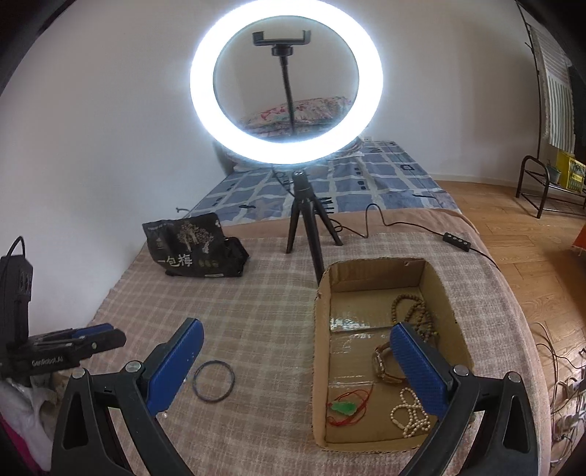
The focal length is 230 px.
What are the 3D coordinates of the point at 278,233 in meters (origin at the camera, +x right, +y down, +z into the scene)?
(-0.042, -0.052, 0.560)

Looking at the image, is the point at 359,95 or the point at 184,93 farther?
the point at 184,93

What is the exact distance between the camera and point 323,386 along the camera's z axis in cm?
23.1

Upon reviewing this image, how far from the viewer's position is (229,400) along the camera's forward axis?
253 millimetres

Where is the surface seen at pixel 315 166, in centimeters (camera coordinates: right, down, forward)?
(9.6, -41.9, 101.4)

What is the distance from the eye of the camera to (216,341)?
1.109ft

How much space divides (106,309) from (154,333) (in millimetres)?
234

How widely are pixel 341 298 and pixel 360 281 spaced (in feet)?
0.13

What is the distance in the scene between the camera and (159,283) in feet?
1.59

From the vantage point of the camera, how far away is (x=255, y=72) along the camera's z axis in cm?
115.9

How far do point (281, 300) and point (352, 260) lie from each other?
0.14 meters

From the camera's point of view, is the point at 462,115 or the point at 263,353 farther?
the point at 462,115

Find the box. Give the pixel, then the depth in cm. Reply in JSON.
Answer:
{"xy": [370, 271], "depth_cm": 34.3}

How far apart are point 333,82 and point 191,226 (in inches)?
55.04

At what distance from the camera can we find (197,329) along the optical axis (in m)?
0.10

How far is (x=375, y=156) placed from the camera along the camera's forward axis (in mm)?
1044

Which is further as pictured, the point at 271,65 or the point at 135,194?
the point at 271,65

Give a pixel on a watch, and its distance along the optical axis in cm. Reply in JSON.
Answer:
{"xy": [380, 364], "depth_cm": 24.0}

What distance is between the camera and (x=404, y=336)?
0.09 metres
